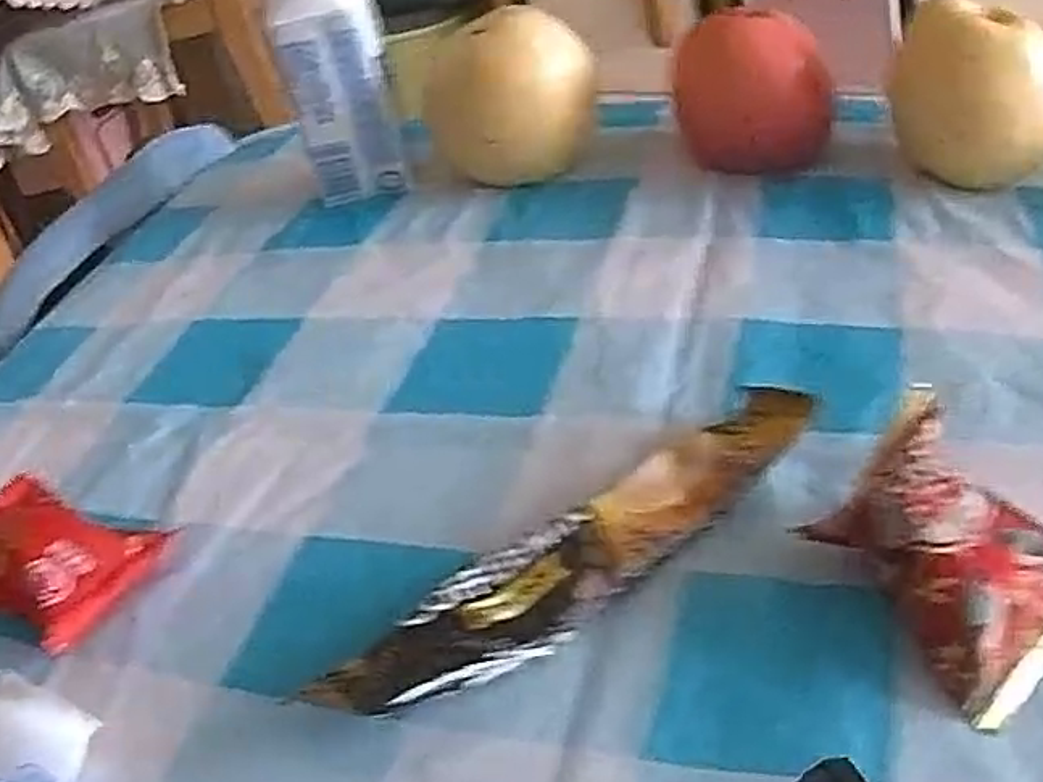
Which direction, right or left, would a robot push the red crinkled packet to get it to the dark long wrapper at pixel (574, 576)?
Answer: left
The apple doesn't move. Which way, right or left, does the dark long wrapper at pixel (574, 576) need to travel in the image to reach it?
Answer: right
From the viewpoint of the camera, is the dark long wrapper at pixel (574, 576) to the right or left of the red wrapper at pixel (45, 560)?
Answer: right
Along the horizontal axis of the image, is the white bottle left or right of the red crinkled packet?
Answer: left
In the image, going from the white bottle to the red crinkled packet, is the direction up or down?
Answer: down
